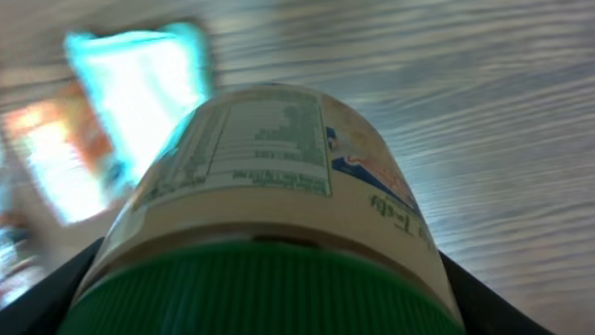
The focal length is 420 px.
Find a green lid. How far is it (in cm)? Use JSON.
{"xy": [230, 290], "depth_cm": 5.5}
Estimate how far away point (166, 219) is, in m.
0.07
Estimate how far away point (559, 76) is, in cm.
23.0
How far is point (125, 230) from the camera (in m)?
0.07
